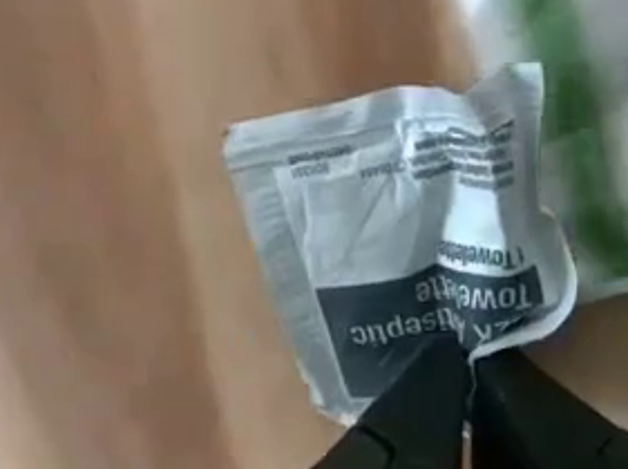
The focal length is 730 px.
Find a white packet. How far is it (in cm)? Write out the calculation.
Pixel: (405, 235)
Edge pixels: (267, 278), (548, 214)
Size in the image = √((548 − 267)² + (278 − 214)²) = 288 px
True size ≈ 4.0 cm
Depth = focal length × true size / size in the image = 730 × 4.0 / 288 = 10.1 cm
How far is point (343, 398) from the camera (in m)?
0.11
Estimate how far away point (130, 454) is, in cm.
12.0
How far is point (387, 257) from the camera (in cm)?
9.8
